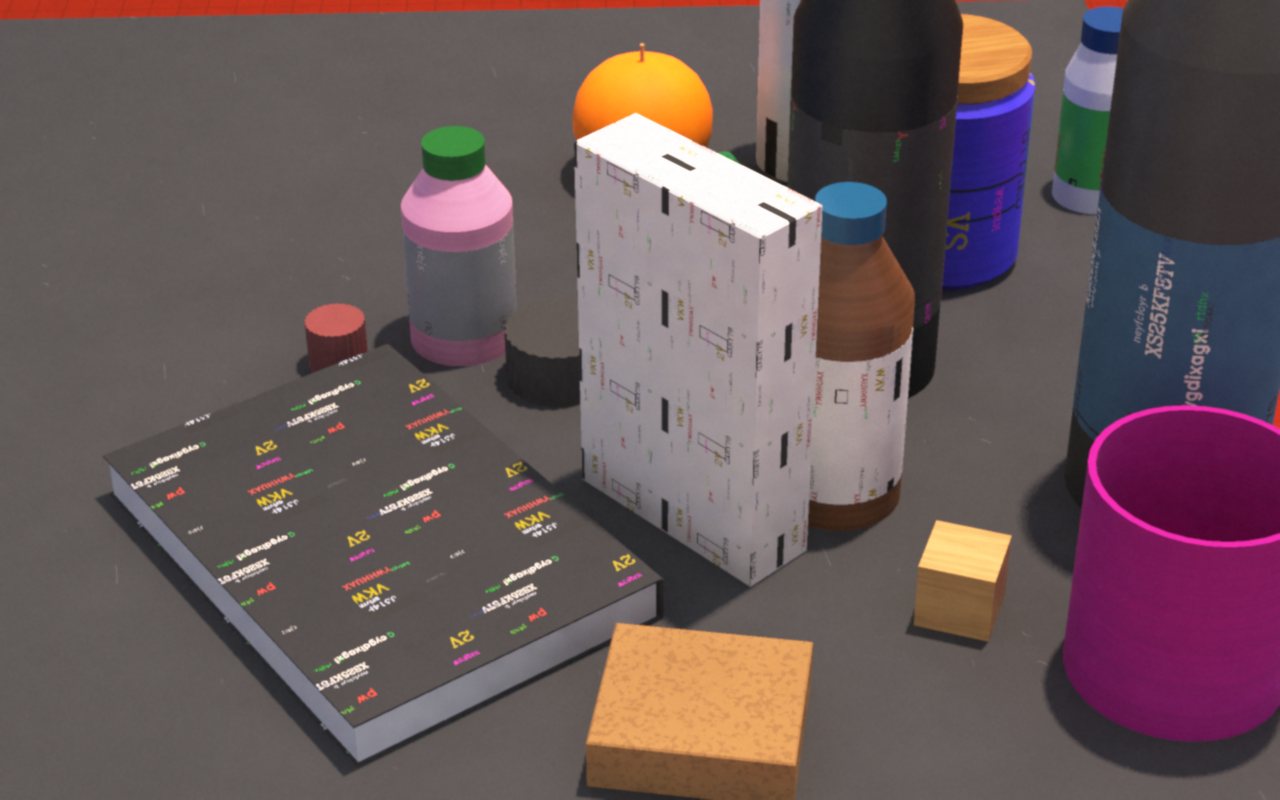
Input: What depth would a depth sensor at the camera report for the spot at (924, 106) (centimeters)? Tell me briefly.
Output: The distance between the lens and the spot at (924, 106) is 103.2 cm.
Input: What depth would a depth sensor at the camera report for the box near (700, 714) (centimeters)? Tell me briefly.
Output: The distance between the lens and the box near (700, 714) is 91.1 cm.
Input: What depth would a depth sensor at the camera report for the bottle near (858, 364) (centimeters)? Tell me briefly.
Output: The distance between the lens and the bottle near (858, 364) is 99.1 cm.
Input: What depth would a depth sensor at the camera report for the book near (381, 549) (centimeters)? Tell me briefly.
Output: The distance between the lens and the book near (381, 549) is 99.9 cm.
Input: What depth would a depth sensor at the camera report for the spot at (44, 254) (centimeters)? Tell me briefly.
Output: The distance between the lens and the spot at (44, 254) is 123.9 cm.
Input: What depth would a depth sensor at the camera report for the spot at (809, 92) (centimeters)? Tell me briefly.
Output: The distance between the lens and the spot at (809, 92) is 104.0 cm.
